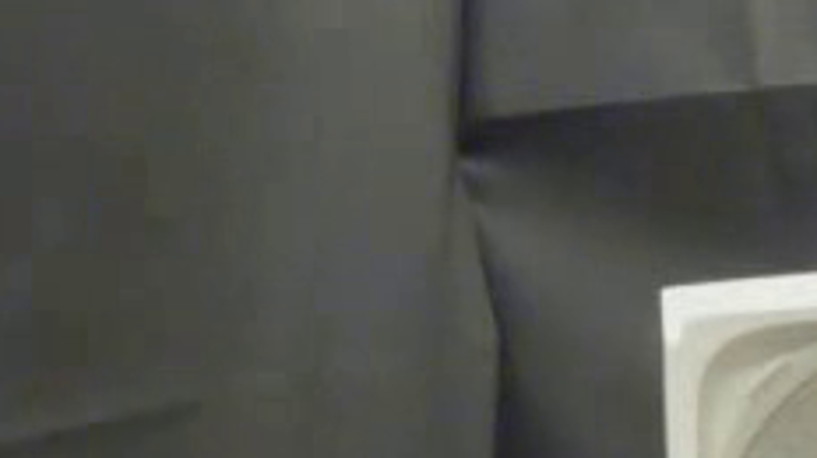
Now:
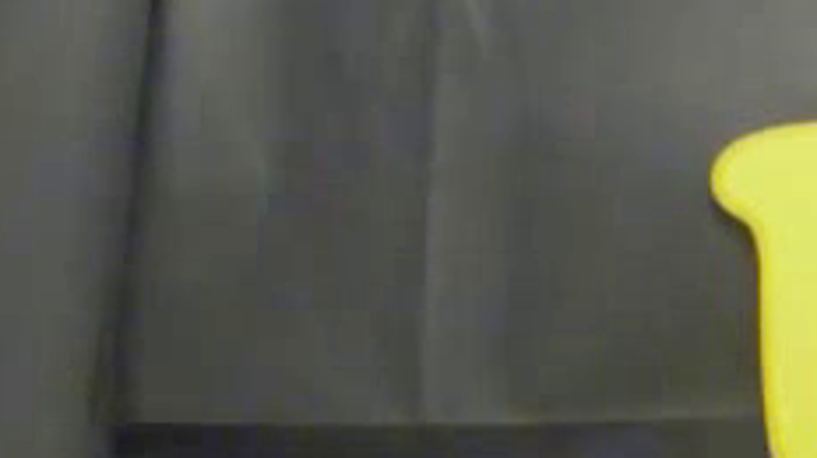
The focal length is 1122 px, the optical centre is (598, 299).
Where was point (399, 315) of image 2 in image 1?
[730, 12]
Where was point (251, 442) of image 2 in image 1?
[597, 131]
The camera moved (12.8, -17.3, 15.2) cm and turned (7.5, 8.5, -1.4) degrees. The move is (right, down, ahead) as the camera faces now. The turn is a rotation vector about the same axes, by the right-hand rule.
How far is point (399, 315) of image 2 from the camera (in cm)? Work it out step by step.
Match in image 1: (730, 12)
Lens distortion: too large to triangulate
Depth by eye ≈ 84.3 cm
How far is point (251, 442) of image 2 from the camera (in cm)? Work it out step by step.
Match in image 1: (597, 131)
Lens distortion: too large to triangulate
Depth by eye ≈ 86.0 cm
